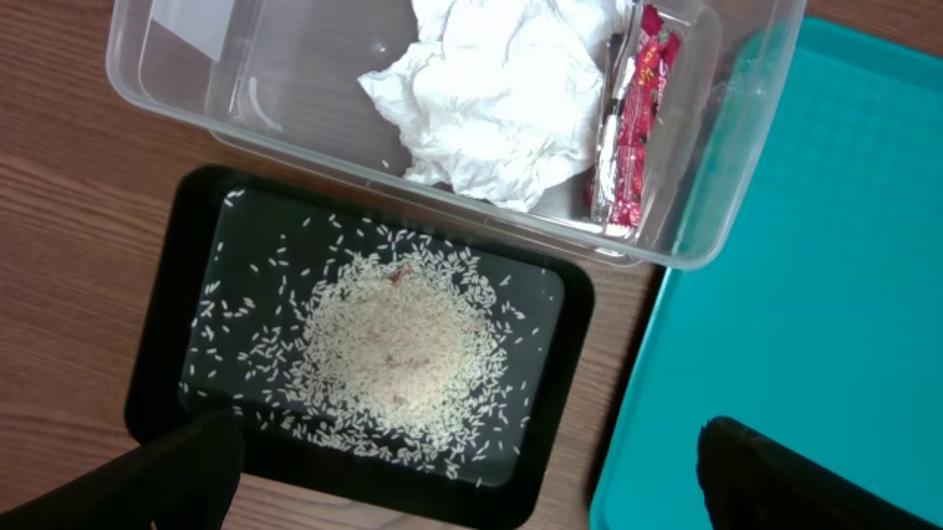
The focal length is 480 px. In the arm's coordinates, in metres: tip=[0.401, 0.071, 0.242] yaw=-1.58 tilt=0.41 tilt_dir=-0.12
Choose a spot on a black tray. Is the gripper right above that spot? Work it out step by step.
Black tray: at (276, 215)
Spot straight below the gripper: (455, 298)
Offset right in the picture ≈ -0.125 m
Offset up in the picture ≈ 0.057 m
Picture right, in the arm's axes = (cos(yaw), sin(yaw)) = (cos(-1.58), sin(-1.58)) = (-0.009, -1.000)
Picture up, in the arm's axes = (-sin(yaw), cos(yaw)) = (1.000, -0.009)
Move = offset right * picture right + offset up * picture up = -0.125 * (-0.009, -1.000) + 0.057 * (1.000, -0.009) = (0.058, 0.124) m
Goal = tip + move = (0.401, 0.071) + (0.058, 0.124) = (0.459, 0.195) m
Distance to move = sqrt(0.058^2 + 0.124^2) = 0.137 m
Lined up (within 0.02 m)? 0.137 >= 0.02, so no
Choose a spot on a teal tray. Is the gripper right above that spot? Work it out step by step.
Teal tray: at (793, 343)
Spot straight below the gripper: (455, 298)
Offset right in the picture ≈ 0.248 m
Offset up in the picture ≈ -0.032 m
Picture right, in the arm's axes = (cos(yaw), sin(yaw)) = (cos(-1.58), sin(-1.58)) = (-0.009, -1.000)
Picture up, in the arm's axes = (-sin(yaw), cos(yaw)) = (1.000, -0.009)
Move = offset right * picture right + offset up * picture up = 0.248 * (-0.009, -1.000) + (-0.032) * (1.000, -0.009) = (-0.034, -0.248) m
Goal = tip + move = (0.401, 0.071) + (-0.034, -0.248) = (0.367, -0.177) m
Distance to move = sqrt((-0.034)^2 + (-0.248)^2) = 0.250 m
Lined up (within 0.02 m)? 0.250 >= 0.02, so no
